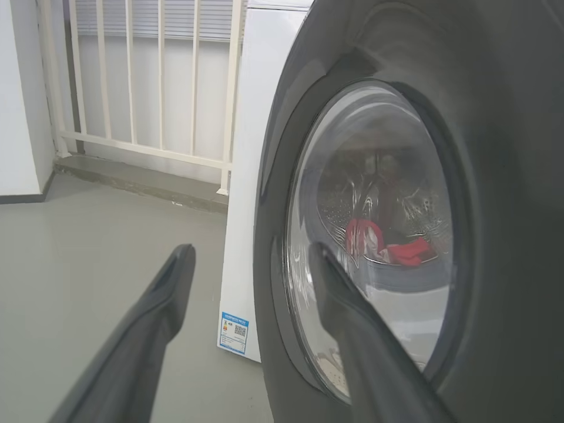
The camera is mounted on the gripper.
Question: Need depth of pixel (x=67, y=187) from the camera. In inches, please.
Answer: 56.5 in

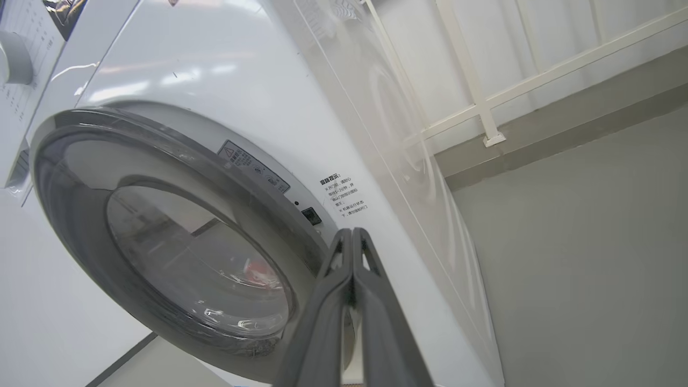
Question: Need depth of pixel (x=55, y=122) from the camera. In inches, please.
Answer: 9.0 in

